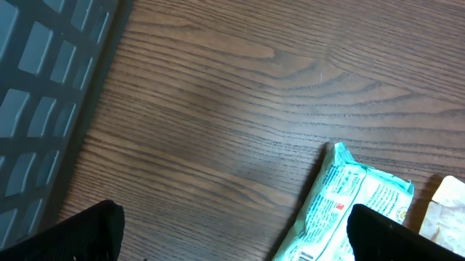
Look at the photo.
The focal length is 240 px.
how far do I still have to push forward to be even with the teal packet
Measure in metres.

0.074 m.

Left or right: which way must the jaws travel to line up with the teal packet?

Right.

